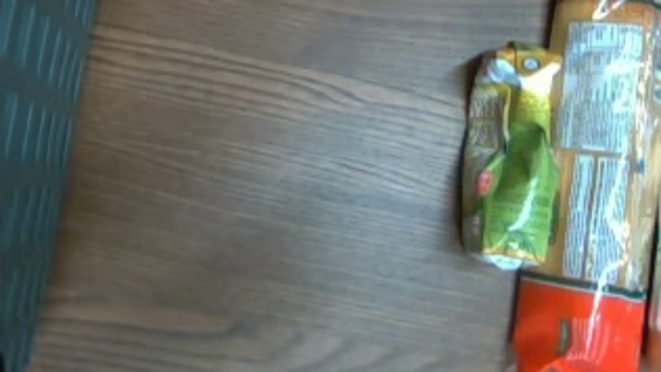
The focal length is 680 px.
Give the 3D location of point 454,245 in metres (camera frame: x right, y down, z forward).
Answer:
(0.081, 0.038, 0.441)

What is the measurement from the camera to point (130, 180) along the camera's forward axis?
0.427 meters

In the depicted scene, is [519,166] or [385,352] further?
[385,352]

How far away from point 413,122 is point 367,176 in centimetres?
4.6

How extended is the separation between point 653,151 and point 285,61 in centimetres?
23.7

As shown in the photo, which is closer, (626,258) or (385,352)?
(626,258)

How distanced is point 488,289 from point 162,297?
0.676ft

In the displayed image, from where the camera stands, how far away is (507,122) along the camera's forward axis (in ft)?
1.288

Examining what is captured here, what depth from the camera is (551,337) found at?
409 millimetres

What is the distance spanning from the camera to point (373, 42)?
43.8 centimetres

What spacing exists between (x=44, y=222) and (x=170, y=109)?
0.105m

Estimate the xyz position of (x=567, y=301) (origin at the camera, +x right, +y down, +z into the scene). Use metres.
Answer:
(0.141, 0.068, 0.406)

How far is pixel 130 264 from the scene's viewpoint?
1.402 feet

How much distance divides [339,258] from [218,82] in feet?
0.444

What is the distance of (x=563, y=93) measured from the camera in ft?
1.364

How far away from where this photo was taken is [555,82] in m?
0.389

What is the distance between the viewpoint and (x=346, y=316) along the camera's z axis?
17.19 inches

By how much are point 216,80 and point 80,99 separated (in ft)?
0.274

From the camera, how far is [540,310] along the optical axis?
41.5 cm

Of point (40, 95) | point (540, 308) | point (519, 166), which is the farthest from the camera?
point (540, 308)

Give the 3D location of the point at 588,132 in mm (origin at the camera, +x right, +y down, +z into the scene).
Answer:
(158, -33, 409)

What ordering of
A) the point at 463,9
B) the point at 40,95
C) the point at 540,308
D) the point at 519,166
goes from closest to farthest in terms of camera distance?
1. the point at 40,95
2. the point at 519,166
3. the point at 540,308
4. the point at 463,9

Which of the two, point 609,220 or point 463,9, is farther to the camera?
point 463,9
